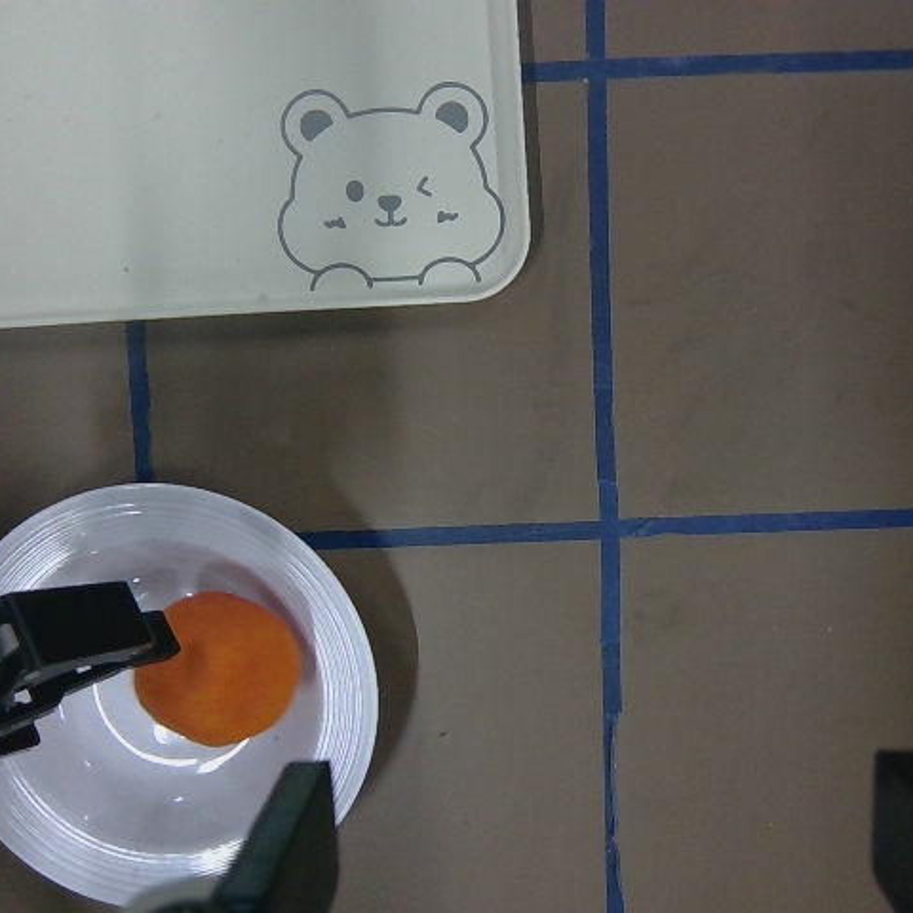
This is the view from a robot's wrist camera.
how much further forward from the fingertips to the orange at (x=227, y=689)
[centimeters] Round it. 27 cm
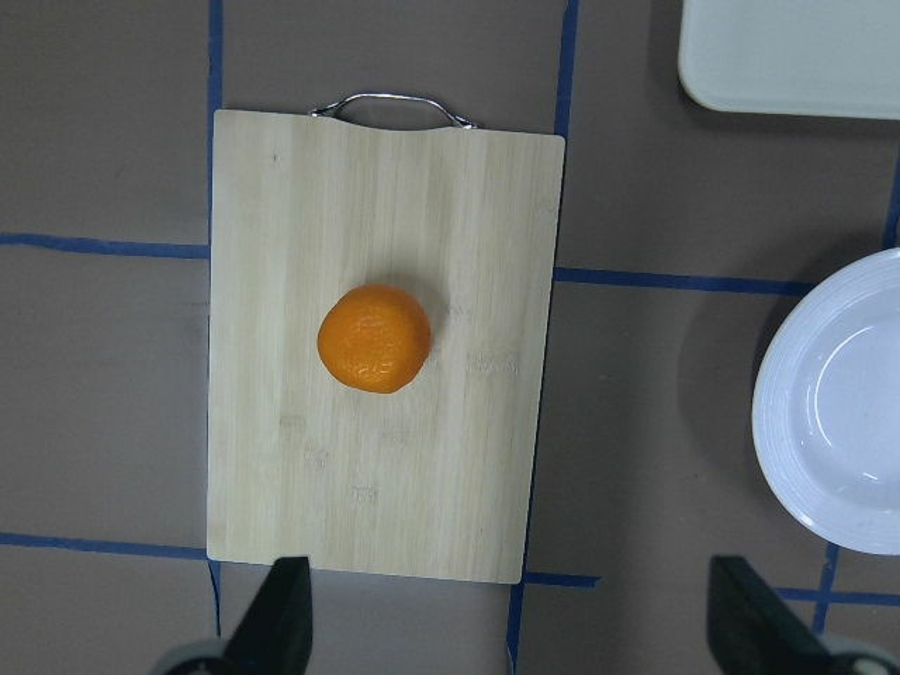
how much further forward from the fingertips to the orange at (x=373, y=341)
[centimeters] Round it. 24 cm
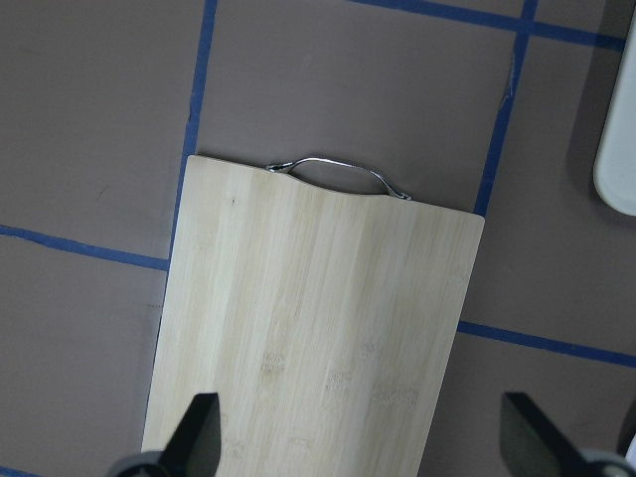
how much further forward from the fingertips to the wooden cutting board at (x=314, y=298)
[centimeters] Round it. 22 cm
